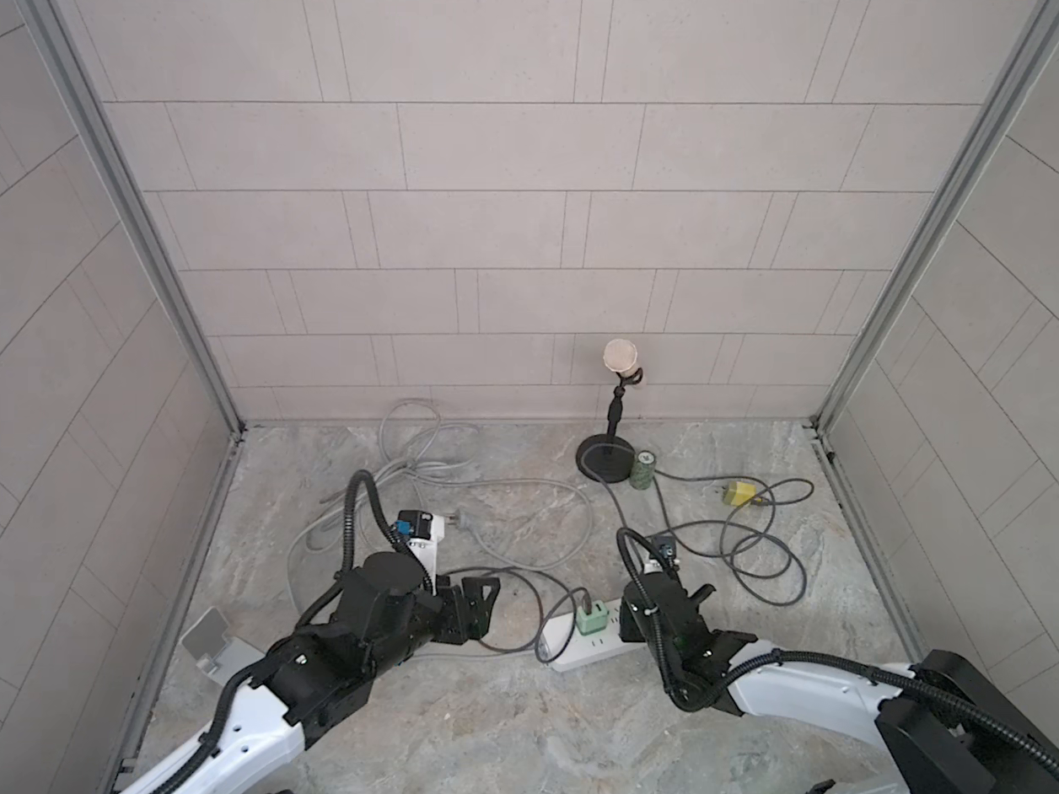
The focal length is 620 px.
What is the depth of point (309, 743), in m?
0.525
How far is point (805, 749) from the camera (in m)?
0.829
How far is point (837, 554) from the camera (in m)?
1.025
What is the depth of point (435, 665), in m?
0.903
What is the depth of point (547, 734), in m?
0.843
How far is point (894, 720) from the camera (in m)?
0.469
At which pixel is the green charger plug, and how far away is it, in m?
(597, 619), 0.873 m
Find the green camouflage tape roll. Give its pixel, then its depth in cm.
(642, 468), 107.0 cm
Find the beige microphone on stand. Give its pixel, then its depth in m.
(605, 457), 1.140 m
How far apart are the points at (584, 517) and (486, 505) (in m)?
0.171
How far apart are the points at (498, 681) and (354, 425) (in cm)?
57.2
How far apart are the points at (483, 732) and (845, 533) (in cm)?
68.9
